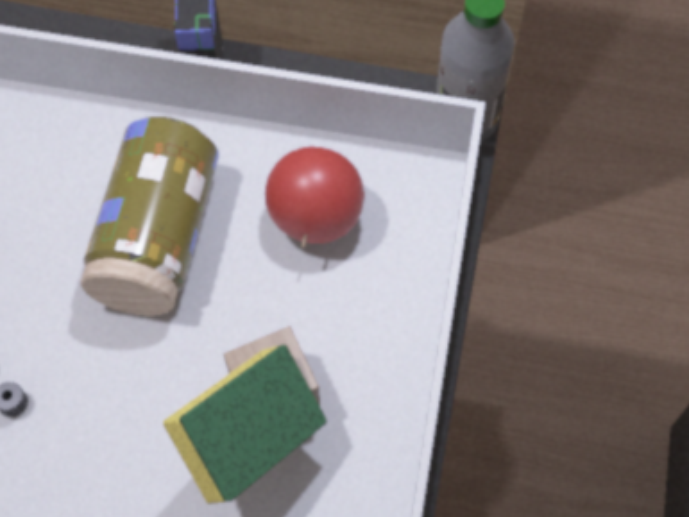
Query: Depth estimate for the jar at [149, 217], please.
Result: 86.3 centimetres
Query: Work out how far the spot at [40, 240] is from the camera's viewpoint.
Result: 94.1 centimetres
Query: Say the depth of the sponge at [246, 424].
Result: 78.2 centimetres
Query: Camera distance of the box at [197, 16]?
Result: 92.3 centimetres
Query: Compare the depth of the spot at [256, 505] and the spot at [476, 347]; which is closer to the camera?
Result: the spot at [256, 505]
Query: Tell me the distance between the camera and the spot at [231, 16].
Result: 142.7 centimetres
